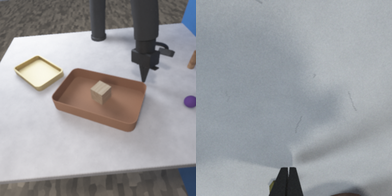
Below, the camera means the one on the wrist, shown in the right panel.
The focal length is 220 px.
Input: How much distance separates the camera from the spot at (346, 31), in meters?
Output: 0.086 meters from the camera.
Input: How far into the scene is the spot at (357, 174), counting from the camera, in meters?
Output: Depth: 0.144 meters.
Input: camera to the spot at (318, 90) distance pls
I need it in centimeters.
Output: Close to 10.0 centimeters.
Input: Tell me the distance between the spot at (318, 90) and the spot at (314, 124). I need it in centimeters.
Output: ~2.1 centimeters
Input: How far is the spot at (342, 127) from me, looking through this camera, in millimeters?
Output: 117 millimeters.
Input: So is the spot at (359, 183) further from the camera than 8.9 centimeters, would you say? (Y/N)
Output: Y.
